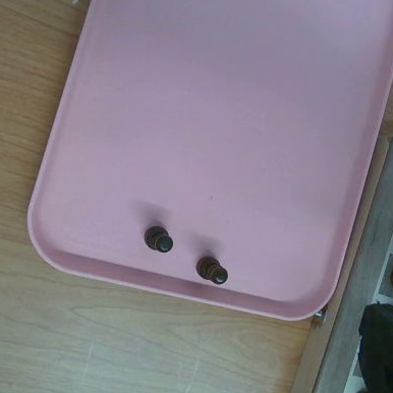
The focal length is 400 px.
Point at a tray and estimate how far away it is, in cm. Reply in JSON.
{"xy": [238, 92], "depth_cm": 27.6}
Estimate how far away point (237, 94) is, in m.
0.276
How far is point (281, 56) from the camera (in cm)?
28.3
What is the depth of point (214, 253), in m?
0.276
